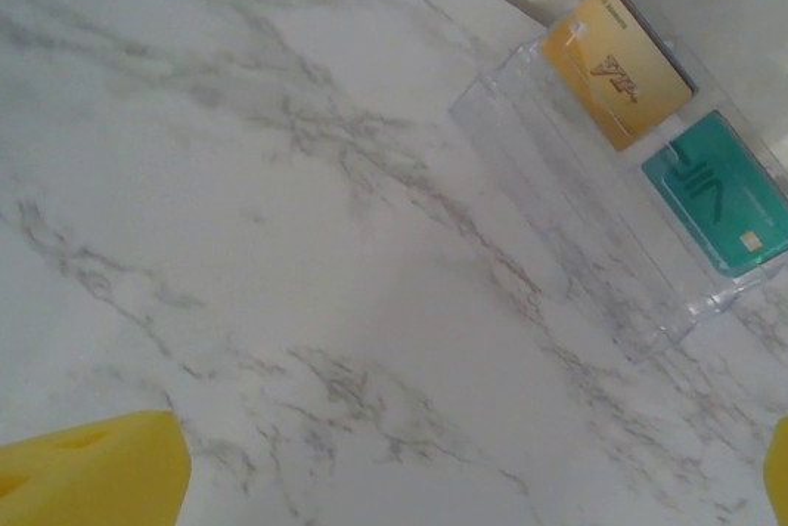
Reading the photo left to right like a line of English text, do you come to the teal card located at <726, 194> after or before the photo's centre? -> After
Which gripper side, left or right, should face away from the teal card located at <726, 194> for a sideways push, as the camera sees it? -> Left
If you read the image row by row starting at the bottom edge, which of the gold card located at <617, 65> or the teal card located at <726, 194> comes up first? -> The teal card
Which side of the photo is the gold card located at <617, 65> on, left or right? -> Right
